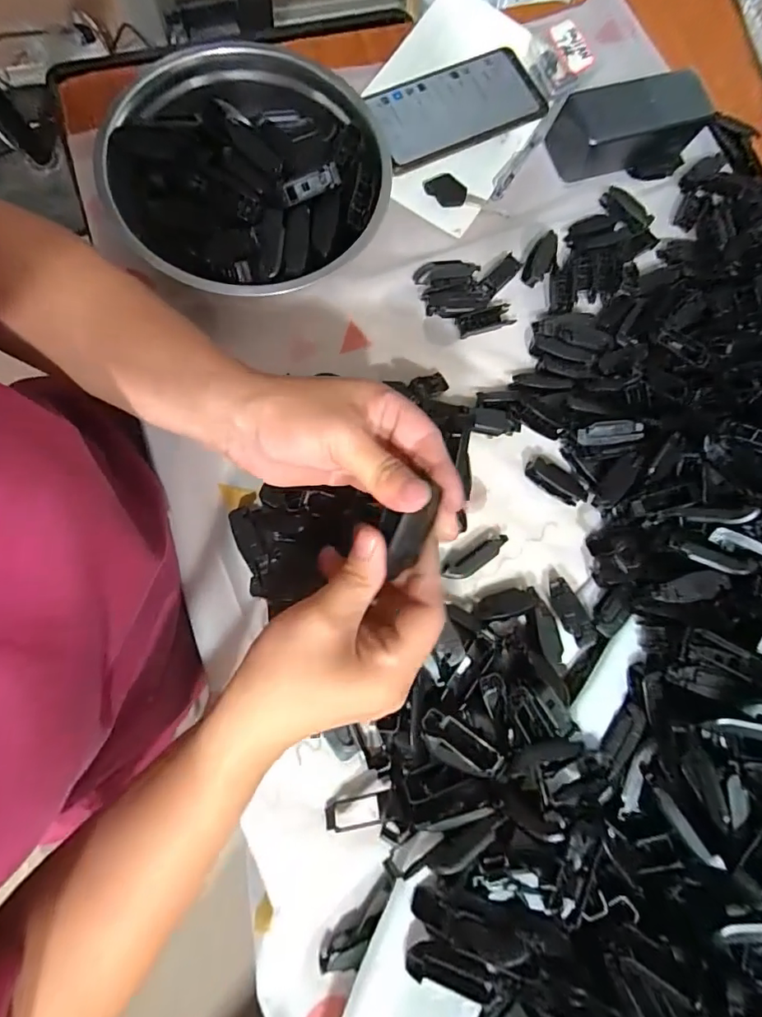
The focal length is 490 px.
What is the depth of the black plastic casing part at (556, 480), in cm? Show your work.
Edge pixels: (526, 463), (587, 498)
Actual size across the view: about 5.6 cm
Size in the image = sqrt((587 - 526)^2 + (498 - 463)^2) = 70 px
Distance from the camera = focal length * actual size / size in the image = 490 * 5.6 / 70 = 39.2 cm
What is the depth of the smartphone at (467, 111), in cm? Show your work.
Edge pixels: (379, 136), (530, 75)
Actual size across the view: about 14.7 cm
Size in the image = sqrt((530 - 379)^2 + (136 - 75)^2) = 163 px
Distance from the camera = focal length * actual size / size in the image = 490 * 14.7 / 163 = 44.2 cm
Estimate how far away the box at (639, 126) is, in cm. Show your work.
Edge pixels: (545, 148), (713, 113)
Actual size across the view: about 15.2 cm
Size in the image = sqrt((713 - 545)^2 + (148 - 113)^2) = 172 px
Distance from the camera = focal length * actual size / size in the image = 490 * 15.2 / 172 = 43.3 cm
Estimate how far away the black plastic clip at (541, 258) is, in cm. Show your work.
Edge pixels: (556, 233), (527, 286)
Actual size across the view: about 5.2 cm
Size in the image = sqrt((556 - 527)^2 + (286 - 233)^2) = 60 px
Distance from the camera = focal length * actual size / size in the image = 490 * 5.2 / 60 = 42.5 cm
